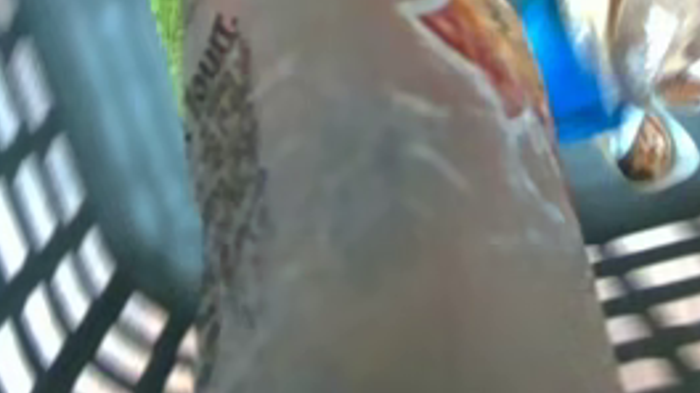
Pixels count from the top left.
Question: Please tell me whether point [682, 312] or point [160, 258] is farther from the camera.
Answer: Point [160, 258]

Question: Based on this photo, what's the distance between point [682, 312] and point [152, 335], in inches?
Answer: ~7.1 inches

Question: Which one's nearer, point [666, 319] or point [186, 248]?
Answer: Point [666, 319]

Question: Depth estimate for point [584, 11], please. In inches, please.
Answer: ~12.4 inches

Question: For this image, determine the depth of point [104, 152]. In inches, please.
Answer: ~12.5 inches

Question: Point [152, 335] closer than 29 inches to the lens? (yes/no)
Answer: Yes

